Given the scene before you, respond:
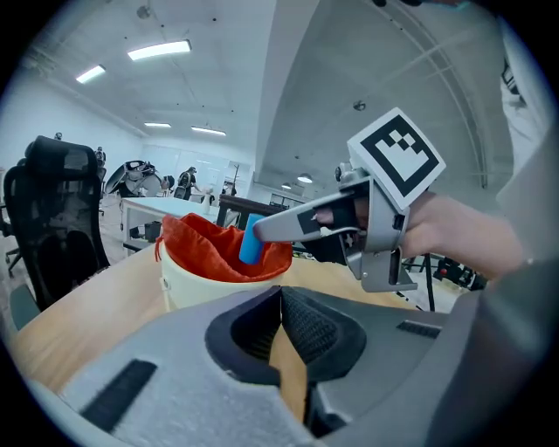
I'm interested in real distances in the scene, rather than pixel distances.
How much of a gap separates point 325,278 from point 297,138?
14.054ft

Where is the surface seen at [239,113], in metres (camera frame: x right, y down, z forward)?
(-1.262, -3.439, 3.414)

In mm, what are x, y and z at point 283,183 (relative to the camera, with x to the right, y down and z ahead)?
(207, -2039, 6873)

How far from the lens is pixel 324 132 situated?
3116 millimetres

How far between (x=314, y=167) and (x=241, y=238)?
5.769 meters

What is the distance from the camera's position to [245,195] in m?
5.184

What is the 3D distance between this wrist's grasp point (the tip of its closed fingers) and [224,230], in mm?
184

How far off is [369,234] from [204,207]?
140.3 cm

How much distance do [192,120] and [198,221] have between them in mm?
5743

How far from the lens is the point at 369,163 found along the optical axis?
80 mm

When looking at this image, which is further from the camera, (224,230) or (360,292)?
(360,292)

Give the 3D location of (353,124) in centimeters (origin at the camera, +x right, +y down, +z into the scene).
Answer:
(174.5, -231.5, 246.7)

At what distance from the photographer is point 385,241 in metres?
0.084

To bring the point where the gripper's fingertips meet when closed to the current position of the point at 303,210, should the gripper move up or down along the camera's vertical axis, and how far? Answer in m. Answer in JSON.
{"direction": "up", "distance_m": 0.063}

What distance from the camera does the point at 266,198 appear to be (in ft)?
23.608

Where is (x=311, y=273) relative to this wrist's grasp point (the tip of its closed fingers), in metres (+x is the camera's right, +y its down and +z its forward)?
(0.148, 0.202, 0.505)

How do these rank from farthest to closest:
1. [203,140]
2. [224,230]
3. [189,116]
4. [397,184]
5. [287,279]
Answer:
[203,140]
[189,116]
[287,279]
[224,230]
[397,184]

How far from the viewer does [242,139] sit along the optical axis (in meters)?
4.245

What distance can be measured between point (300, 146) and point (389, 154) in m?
4.799

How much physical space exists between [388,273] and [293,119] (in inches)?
155.47

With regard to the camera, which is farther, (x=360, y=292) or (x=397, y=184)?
(x=360, y=292)

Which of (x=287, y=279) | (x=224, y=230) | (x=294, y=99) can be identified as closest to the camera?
(x=224, y=230)

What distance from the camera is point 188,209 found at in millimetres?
1227

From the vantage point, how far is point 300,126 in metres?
3.135

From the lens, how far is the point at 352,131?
2.704 meters

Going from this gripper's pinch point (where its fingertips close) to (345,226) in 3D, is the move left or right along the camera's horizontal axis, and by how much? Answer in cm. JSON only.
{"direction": "right", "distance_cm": 5.0}

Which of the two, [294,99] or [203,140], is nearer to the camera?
[294,99]
